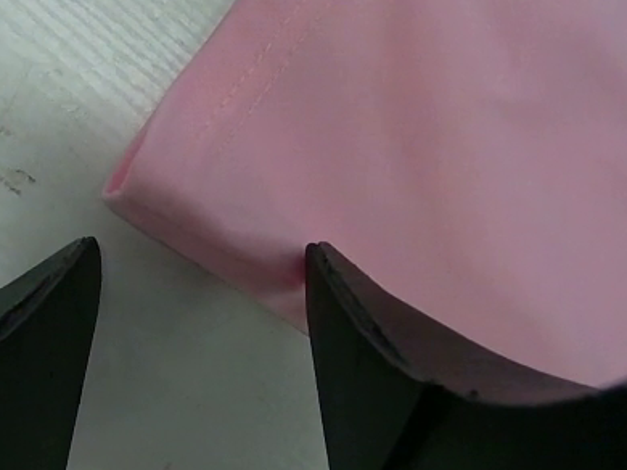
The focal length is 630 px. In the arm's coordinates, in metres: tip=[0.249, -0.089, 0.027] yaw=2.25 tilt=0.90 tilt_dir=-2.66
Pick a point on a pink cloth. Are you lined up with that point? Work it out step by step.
Pink cloth: pixel (470, 82)
Going straight down, the gripper lands at: (195, 246)
Gap right in the picture ~ 0.076 m
Gap up in the picture ~ 0.044 m
Picture right, in the arm's axes = (cos(yaw), sin(yaw)) = (cos(2.25), sin(2.25)) = (-0.628, 0.778)
Picture up, in the arm's axes = (-sin(yaw), cos(yaw)) = (-0.778, -0.628)
Move = gap right * picture right + gap up * picture up = 0.076 * (-0.628, 0.778) + 0.044 * (-0.778, -0.628) = (-0.082, 0.031) m
New position = tip + move = (0.249, -0.089) + (-0.082, 0.031) = (0.167, -0.058) m
Length of the move = sqrt((-0.082)**2 + 0.031**2) = 0.088 m
Lined up (within 0.02 m)? 0.088 >= 0.02, so no
